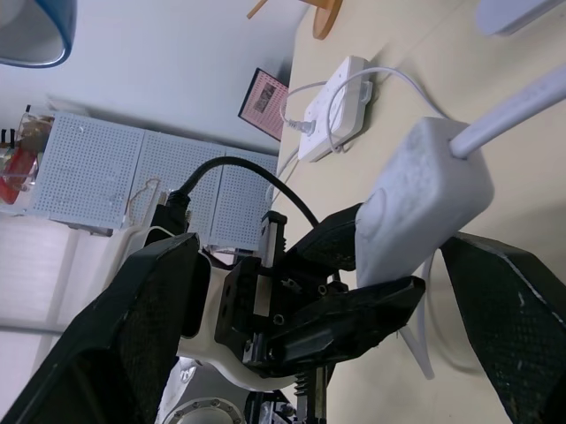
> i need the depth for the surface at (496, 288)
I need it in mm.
Approx. 73 mm.
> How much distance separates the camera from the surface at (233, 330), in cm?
Approx. 14.2 cm.
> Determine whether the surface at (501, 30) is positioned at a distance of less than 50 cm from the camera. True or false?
True.
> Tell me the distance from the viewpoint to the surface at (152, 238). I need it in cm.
Approx. 15.1 cm.
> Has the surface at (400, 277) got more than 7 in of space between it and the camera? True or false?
False.
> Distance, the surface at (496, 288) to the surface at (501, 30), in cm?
Approx. 22.5 cm.
